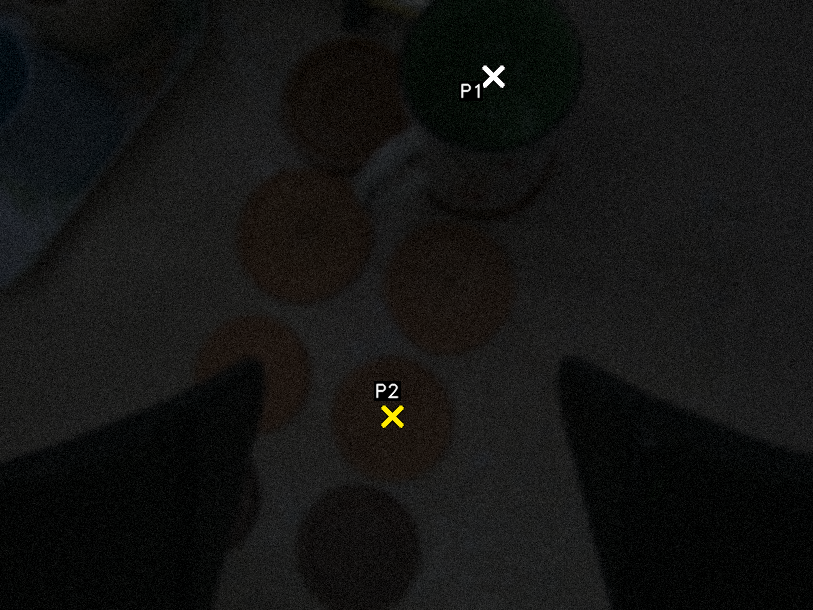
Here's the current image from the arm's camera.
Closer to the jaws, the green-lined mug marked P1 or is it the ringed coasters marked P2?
ringed coasters
